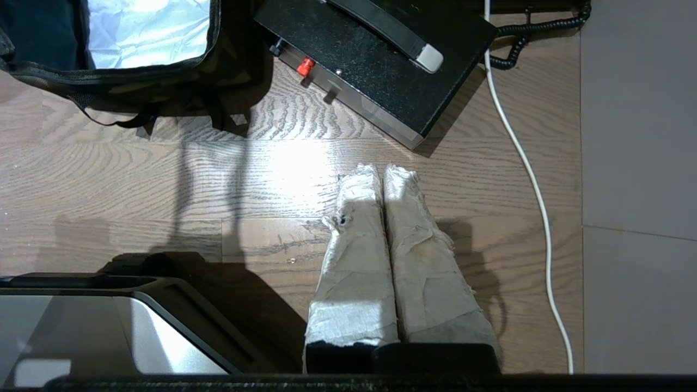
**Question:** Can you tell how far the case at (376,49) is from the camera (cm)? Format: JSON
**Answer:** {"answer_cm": 43.7}

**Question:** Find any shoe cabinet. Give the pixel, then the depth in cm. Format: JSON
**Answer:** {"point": null, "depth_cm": null}

